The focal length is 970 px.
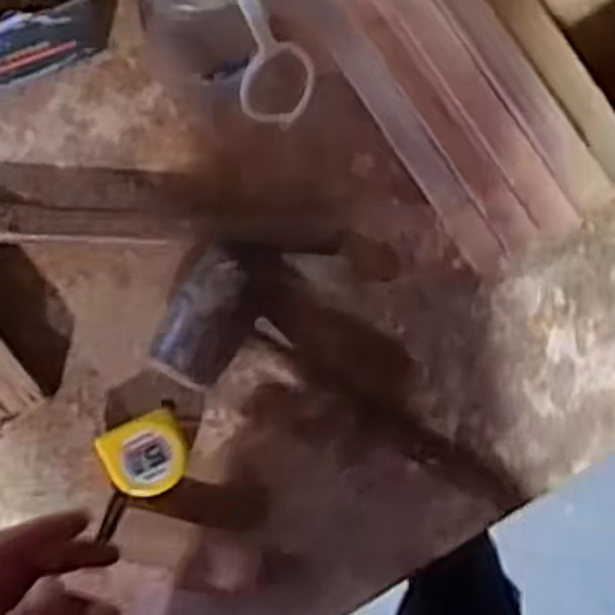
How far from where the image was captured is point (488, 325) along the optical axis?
851mm

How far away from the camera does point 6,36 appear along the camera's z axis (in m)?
0.739

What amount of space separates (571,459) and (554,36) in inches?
13.89

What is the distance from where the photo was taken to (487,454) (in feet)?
2.741

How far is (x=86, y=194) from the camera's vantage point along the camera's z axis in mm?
846

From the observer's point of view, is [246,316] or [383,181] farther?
[383,181]

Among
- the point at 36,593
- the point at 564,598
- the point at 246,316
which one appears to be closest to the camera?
the point at 36,593

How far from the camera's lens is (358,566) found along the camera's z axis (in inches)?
32.77

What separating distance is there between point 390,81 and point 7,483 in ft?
1.492

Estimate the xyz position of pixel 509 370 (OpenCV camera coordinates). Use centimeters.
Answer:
(17.3, 5.4, 84.8)

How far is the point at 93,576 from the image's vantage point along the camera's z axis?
31.60 inches

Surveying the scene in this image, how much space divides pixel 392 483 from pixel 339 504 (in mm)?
57

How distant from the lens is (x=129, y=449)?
783 millimetres

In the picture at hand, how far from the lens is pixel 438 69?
29.26 inches

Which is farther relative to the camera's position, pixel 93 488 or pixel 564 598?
pixel 564 598

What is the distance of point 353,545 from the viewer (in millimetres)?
824

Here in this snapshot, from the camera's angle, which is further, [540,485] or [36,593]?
[540,485]

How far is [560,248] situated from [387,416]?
21.5 centimetres

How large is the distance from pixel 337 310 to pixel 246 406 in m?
0.112

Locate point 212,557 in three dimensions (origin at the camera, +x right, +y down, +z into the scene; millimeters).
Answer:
(-78, 204, 791)

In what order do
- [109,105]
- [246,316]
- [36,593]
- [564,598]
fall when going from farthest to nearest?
[564,598] > [109,105] > [246,316] > [36,593]

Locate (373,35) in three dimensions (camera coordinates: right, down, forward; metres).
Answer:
(0.050, -0.208, 0.751)

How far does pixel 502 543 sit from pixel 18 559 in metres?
1.159
